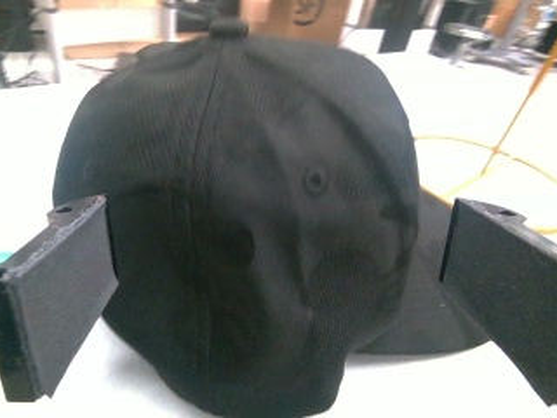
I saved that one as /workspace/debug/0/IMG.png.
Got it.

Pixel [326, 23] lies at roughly 263.5 centimetres from the camera.
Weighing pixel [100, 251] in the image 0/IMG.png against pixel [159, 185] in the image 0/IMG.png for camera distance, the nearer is pixel [100, 251] in the image 0/IMG.png.
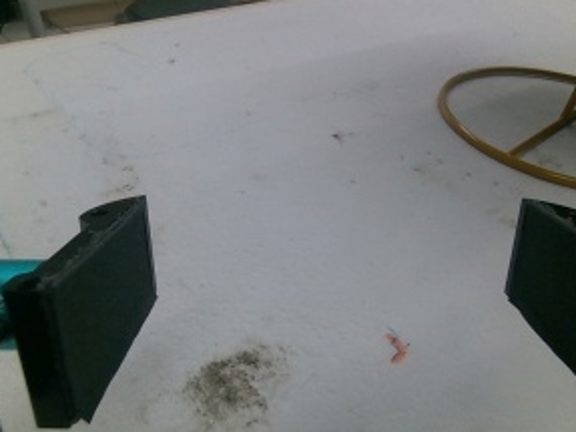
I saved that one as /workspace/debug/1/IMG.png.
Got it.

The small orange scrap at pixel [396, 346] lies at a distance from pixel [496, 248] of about 7.2 centimetres.
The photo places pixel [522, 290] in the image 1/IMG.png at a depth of 9.7 centimetres.
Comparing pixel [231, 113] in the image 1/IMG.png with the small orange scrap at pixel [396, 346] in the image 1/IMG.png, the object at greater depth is pixel [231, 113] in the image 1/IMG.png.
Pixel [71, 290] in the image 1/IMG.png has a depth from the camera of 6.8 centimetres.
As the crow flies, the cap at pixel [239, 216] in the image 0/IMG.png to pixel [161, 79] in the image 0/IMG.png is 6.1 centimetres.
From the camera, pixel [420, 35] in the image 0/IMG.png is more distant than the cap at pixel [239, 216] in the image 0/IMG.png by 252.0 centimetres.
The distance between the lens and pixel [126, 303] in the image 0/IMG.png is 12.4 centimetres.
